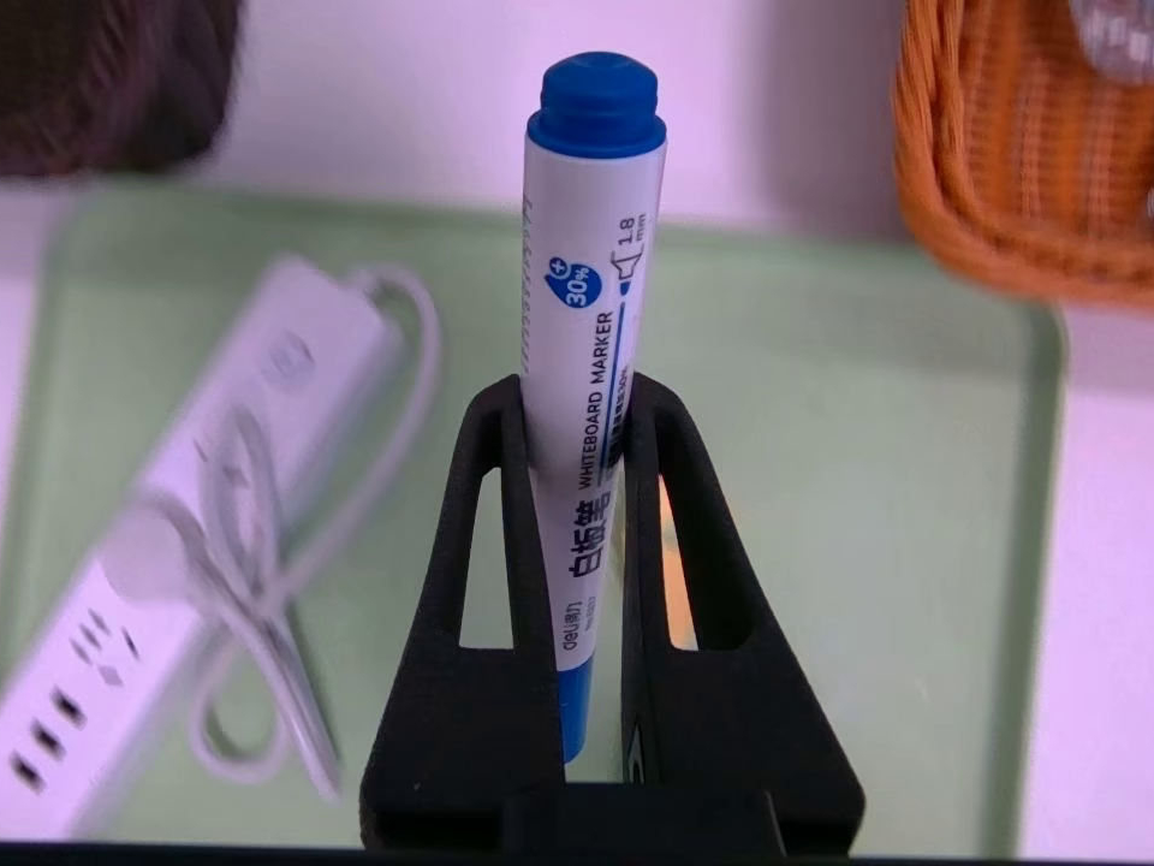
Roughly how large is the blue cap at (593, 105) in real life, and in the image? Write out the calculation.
Physical size ~ 1.2 cm
Edge pixels: (541, 105), (656, 105)
Apparent size = 656 - 541 = 115 px
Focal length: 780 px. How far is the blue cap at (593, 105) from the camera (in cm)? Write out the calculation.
Distance = focal length * physical size / apparent size = 780 * 1.2 / 115 = 8.1 cm
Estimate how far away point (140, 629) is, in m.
0.28
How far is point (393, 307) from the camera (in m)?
0.31
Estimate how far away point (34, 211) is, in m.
0.33
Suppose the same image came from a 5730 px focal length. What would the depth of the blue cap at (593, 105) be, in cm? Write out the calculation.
Distance = focal length * physical size / apparent size = 5730 * 1.2 / 115 = 59.8 cm
